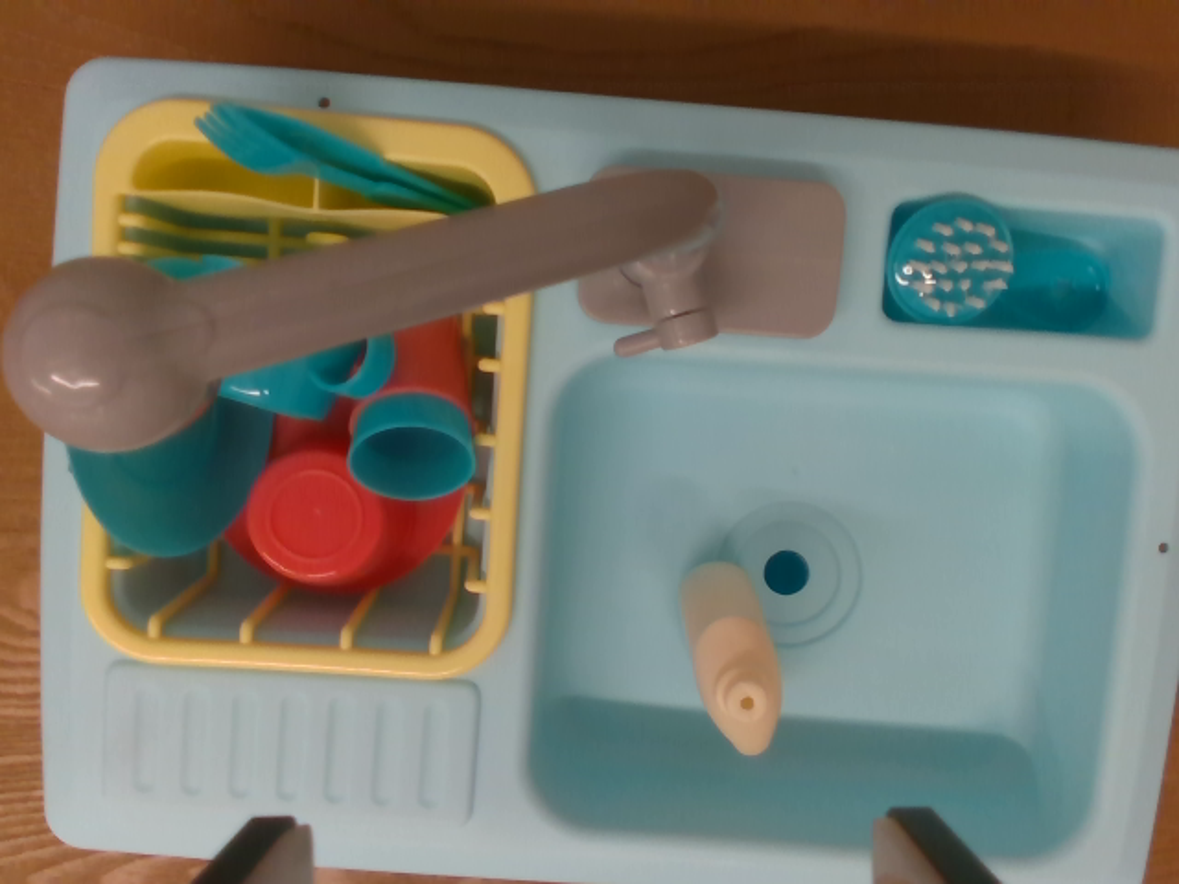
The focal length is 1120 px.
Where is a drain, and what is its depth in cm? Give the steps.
Location: (793, 547)
Opposite edges: (766, 509), (834, 627)
Size in the image = sqrt((834 - 766)**2 + (627 - 509)**2) = 136 px
Physical size ~ 5.5 cm
Distance = focal length * physical size / size in the image = 1120 * 5.5 / 136 = 45.3 cm
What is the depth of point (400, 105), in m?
0.38
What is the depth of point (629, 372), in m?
0.44
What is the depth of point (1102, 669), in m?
0.41
